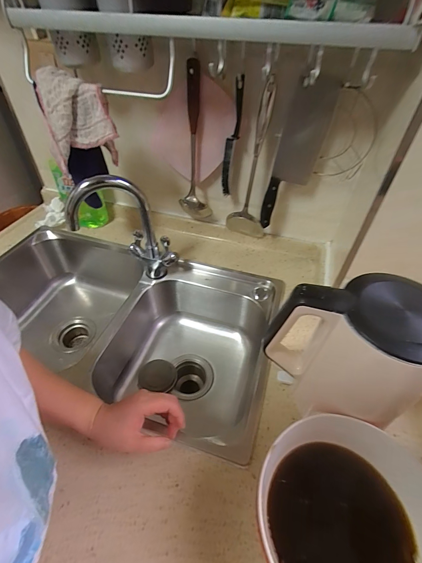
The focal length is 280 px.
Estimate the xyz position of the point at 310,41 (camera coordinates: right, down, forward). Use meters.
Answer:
(0.134, -0.322, 0.379)

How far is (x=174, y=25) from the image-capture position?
1.355 ft

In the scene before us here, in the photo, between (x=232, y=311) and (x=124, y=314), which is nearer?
(x=124, y=314)

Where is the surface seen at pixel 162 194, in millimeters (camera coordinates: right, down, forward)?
(-134, -238, 772)

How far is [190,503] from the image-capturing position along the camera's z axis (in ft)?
1.207

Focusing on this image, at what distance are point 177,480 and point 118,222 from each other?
69.5cm

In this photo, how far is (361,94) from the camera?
18.56 inches

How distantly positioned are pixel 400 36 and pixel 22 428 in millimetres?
621

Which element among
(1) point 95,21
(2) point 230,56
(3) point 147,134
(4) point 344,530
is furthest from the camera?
(3) point 147,134

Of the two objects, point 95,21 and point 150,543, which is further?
point 95,21

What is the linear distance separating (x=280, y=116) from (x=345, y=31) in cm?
24.6

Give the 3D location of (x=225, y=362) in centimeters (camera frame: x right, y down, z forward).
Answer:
(3.6, 19.8, 69.2)

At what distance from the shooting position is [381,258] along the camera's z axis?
48.1 cm

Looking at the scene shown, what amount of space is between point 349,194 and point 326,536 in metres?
0.575

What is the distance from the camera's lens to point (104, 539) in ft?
1.127

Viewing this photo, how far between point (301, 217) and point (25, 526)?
688 mm

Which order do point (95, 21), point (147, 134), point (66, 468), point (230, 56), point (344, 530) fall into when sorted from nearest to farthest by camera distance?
point (344, 530), point (66, 468), point (95, 21), point (230, 56), point (147, 134)

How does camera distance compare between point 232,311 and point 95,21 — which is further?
point 232,311

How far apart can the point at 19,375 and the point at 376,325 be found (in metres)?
0.375

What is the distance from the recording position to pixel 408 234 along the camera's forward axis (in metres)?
0.447

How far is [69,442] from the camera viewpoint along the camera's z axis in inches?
16.53

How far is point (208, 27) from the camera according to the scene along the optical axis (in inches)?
15.56

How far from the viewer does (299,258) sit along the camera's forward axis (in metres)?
0.737
